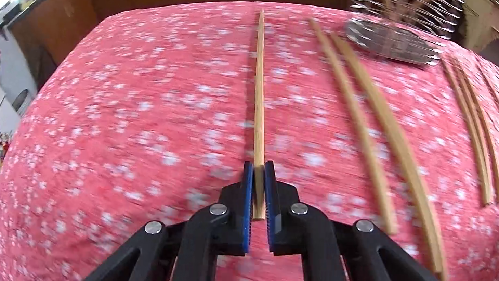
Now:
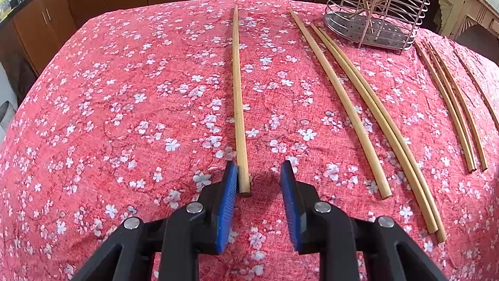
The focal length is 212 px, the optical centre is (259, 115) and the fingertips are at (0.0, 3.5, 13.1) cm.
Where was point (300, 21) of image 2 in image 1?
[319, 29]
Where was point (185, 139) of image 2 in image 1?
[183, 154]
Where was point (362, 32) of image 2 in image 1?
[384, 43]
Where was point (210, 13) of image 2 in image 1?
[226, 17]
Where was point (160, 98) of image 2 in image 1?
[163, 108]
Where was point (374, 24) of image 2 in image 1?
[398, 36]
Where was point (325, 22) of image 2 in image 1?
[346, 31]
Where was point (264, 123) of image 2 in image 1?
[269, 143]
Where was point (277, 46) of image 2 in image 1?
[293, 56]
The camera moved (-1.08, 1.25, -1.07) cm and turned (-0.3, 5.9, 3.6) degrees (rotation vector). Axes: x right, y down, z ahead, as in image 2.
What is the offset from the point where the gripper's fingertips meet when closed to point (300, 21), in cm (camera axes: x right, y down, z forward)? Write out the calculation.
In image 1: (319, 29)
Lens distortion: small
With the camera's turn undone = (319, 29) rotated by (0.3, -5.9, -3.6) degrees = (291, 27)
Disparity in x = 291 - 300 = -9 px, too small to triangulate
Depth ≈ 24.9 cm
Right of the camera ≈ 5.2 cm
Down from the camera ≈ -11.9 cm
Offset = (right, down, depth) - fingertips = (5.2, -11.9, 24.9) - (0.0, 3.5, 13.1) = (5.2, -15.4, 11.8) cm
Would the fingertips close on that exact spot? no
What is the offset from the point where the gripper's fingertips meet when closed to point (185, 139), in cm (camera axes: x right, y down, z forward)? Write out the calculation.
In image 1: (183, 154)
Lens distortion: small
With the camera's turn undone = (183, 154) rotated by (0.3, -5.9, -3.6) degrees = (160, 160)
Disparity in x = 160 - 185 = -25 px
Pixels from centre = 160 - 259 = -99 px
Depth = (focal length * move right - pixels from centre * move ahead) / disparity = (212 * (-1.08) - (-99) * (-1.07)) / (-25) = (-228.96 - 105.93) / (-25) = -334.89 / (-25) = 13.4 cm
Right of the camera ≈ -4.9 cm
Down from the camera ≈ 1.6 cm
Offset = (right, down, depth) - fingertips = (-4.9, 1.6, 13.4) - (0.0, 3.5, 13.1) = (-4.9, -1.9, 0.3) cm
Would the fingertips close on that exact spot? maybe
